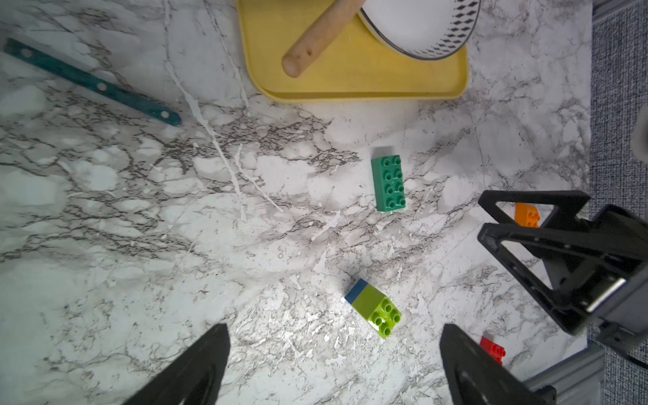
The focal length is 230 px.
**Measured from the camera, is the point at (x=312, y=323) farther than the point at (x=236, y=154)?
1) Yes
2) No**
1

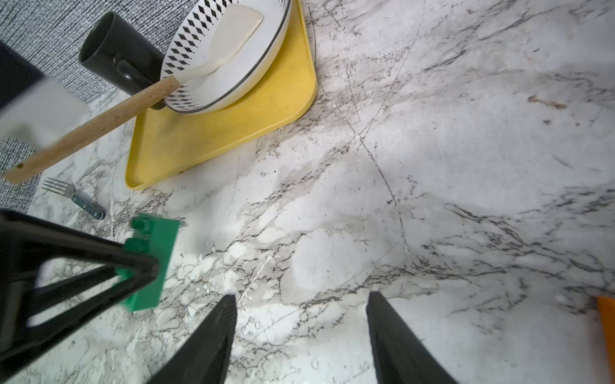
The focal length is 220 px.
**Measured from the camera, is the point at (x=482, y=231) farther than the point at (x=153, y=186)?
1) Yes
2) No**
2

